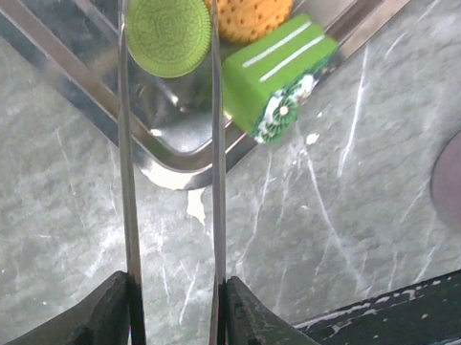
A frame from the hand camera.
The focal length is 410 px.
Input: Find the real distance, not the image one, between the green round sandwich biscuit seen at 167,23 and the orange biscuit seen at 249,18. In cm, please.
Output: About 9 cm.
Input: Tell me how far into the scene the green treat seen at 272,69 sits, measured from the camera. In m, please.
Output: Depth: 0.21 m.
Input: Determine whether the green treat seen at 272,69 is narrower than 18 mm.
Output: No
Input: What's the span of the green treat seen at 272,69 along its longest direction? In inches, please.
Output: Estimated 3 in.
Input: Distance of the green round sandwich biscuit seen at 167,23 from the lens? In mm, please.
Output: It's 153 mm away.
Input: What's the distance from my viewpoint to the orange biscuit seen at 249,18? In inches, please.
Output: 9 in from the camera.
